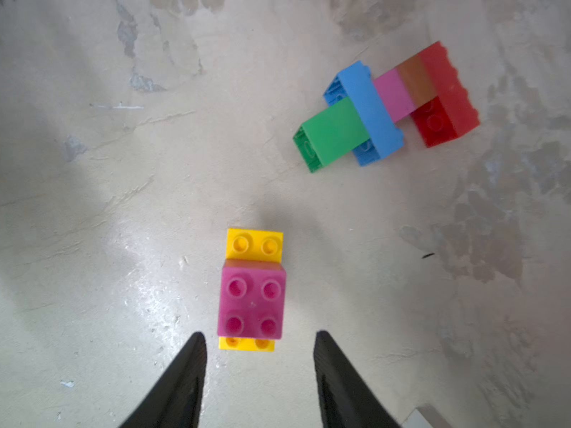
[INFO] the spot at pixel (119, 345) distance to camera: 17.6 centimetres.
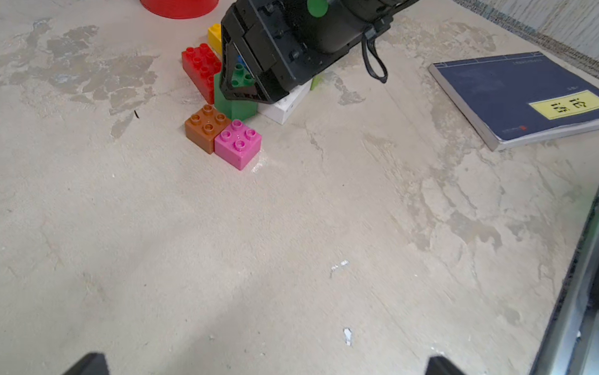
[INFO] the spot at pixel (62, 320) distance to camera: 20.6 centimetres.
